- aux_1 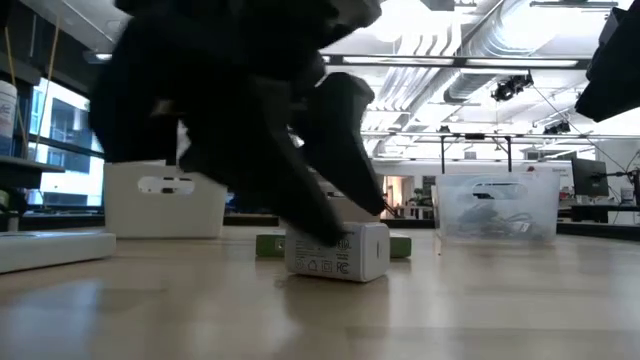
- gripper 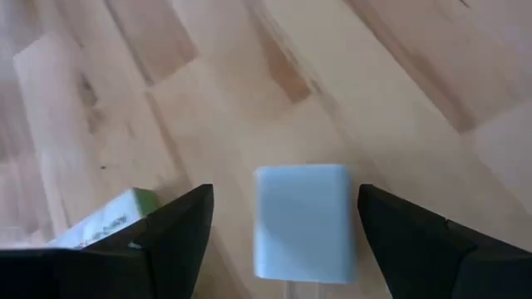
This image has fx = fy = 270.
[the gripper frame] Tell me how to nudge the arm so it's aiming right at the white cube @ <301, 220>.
Right 0.3 cm, down 0.5 cm
